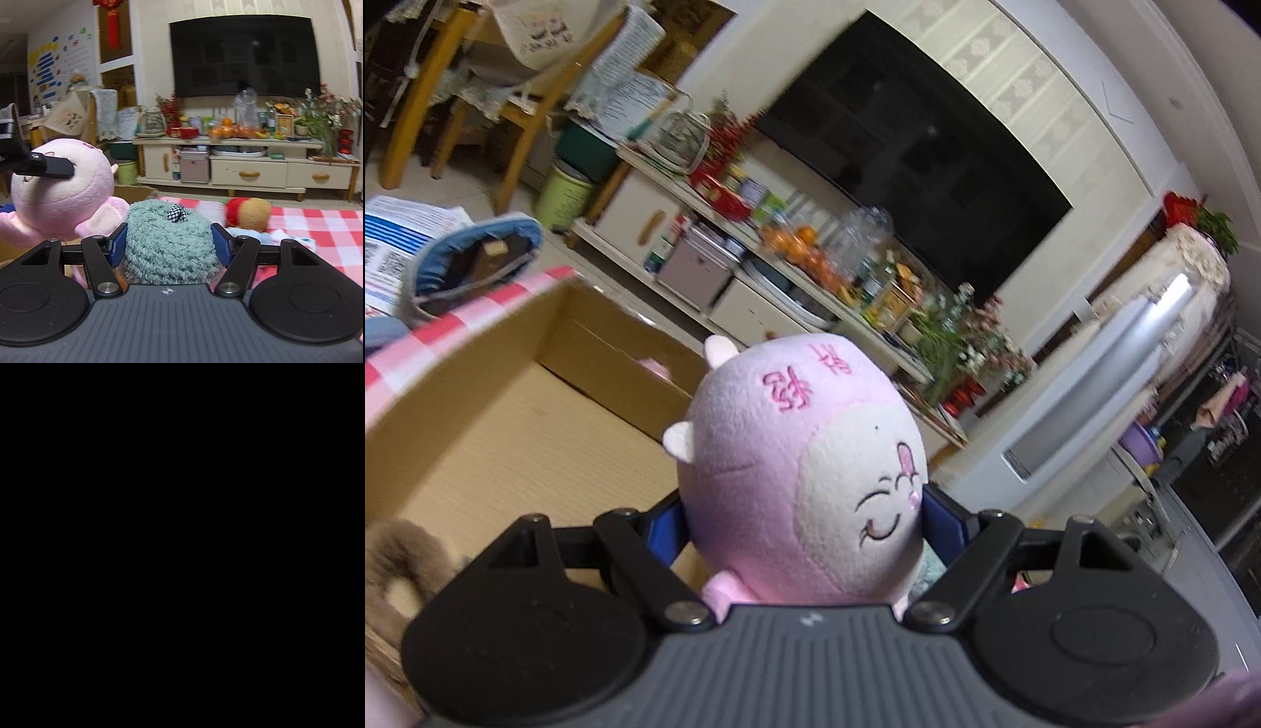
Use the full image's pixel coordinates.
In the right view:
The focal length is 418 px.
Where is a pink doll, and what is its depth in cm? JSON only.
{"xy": [808, 477], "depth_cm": 9.8}
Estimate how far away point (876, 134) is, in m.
1.285
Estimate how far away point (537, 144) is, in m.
1.130
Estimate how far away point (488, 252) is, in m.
0.354
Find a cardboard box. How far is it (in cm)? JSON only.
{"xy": [506, 442], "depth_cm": 23.1}
